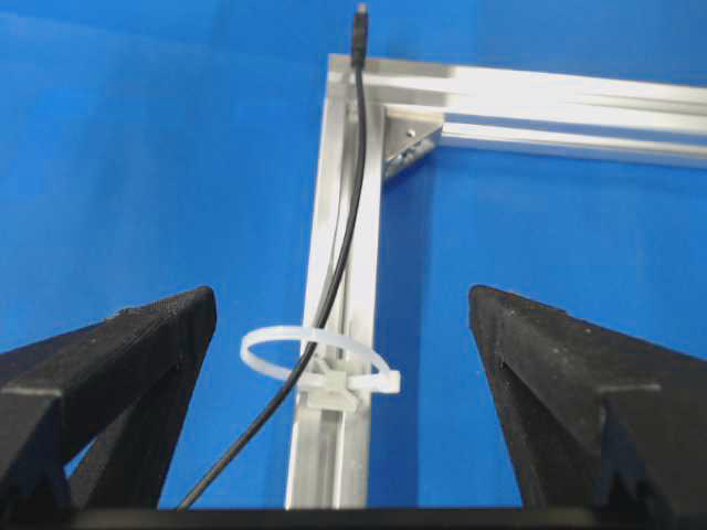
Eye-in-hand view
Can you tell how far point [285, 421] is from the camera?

0.297 m

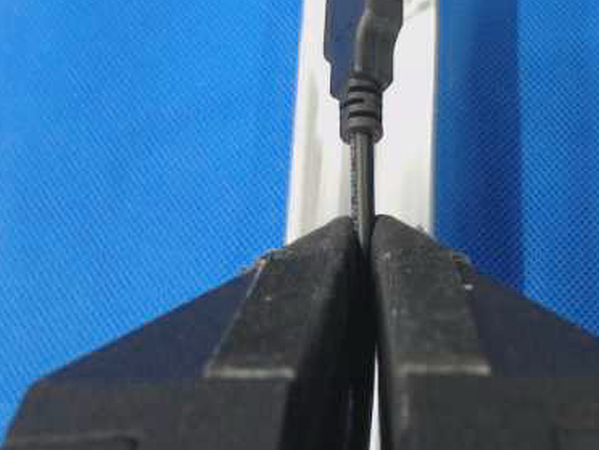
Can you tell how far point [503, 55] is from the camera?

0.252 m

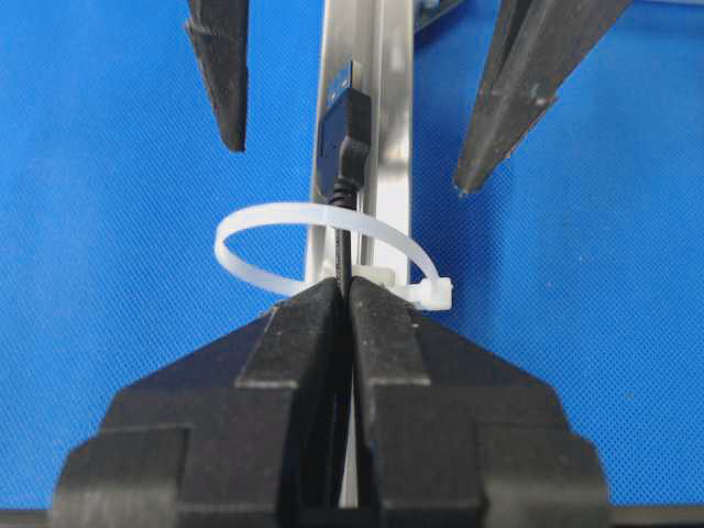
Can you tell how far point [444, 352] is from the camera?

0.104 m

